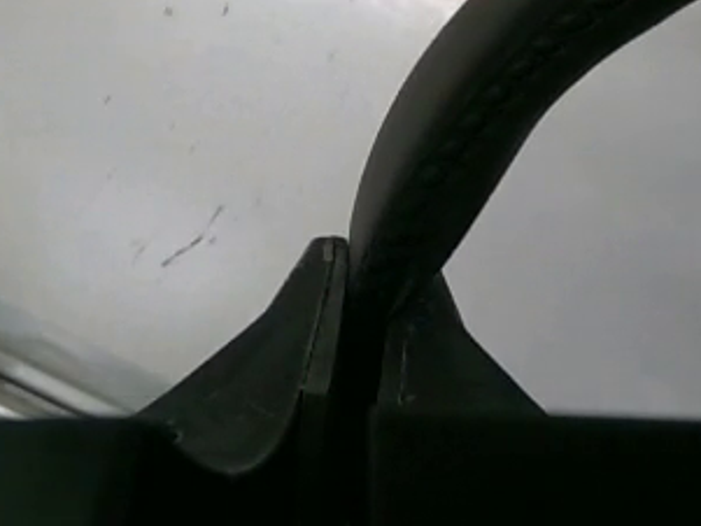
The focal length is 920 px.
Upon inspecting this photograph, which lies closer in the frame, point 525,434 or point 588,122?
point 525,434

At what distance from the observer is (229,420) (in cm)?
8.2

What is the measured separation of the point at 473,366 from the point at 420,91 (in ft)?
0.117

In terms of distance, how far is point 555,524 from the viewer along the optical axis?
0.033 m

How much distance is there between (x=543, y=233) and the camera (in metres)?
0.401

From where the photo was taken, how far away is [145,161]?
42.3 centimetres

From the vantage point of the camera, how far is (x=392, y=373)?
0.094 metres

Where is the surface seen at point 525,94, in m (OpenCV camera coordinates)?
(0.019, -0.019, 0.100)

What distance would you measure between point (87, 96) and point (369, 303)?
341mm

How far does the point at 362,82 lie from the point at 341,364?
1.002ft

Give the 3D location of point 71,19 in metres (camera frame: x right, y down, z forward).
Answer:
(-0.126, -0.110, 0.414)

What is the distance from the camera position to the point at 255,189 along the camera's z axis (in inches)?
16.45

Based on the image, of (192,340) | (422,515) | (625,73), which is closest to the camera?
(422,515)

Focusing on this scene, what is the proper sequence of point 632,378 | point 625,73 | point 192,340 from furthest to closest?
point 192,340 → point 632,378 → point 625,73

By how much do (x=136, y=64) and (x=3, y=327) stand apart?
0.146 m

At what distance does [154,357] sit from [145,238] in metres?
0.057

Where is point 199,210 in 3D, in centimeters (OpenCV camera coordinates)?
(-6.9, -2.5, 42.5)

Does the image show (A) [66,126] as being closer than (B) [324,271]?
No

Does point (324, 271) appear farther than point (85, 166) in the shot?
No

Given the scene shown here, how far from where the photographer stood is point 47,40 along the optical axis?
0.417 meters

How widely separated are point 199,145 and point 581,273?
7.11 inches

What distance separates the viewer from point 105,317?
0.445m

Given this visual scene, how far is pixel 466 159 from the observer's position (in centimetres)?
10.3
